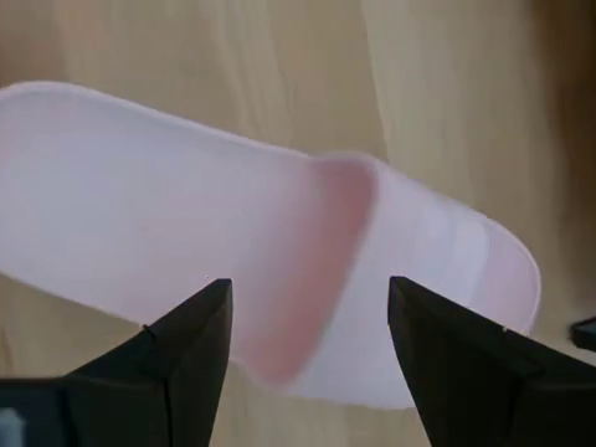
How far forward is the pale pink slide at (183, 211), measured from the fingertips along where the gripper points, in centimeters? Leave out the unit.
6.3
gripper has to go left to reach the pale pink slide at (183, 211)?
Yes
